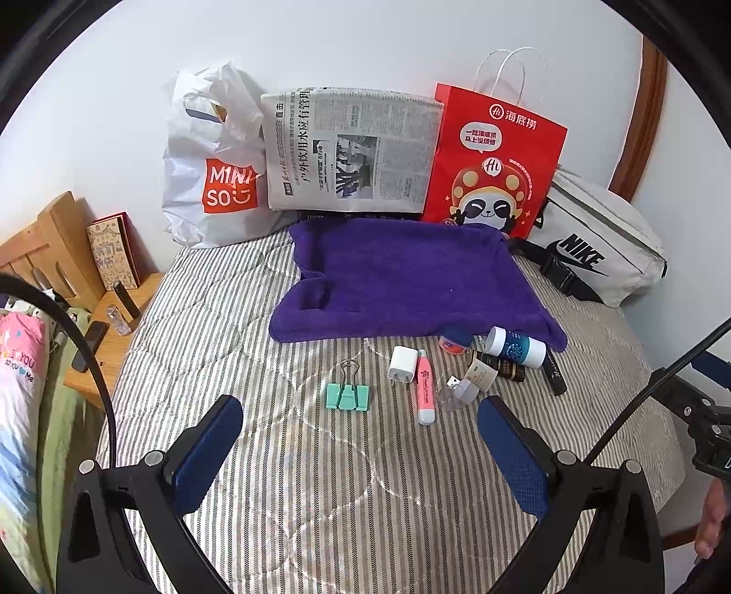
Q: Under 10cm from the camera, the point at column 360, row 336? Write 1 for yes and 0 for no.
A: 0
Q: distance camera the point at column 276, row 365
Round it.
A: Around 30cm.
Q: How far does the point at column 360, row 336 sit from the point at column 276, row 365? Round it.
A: Around 10cm.
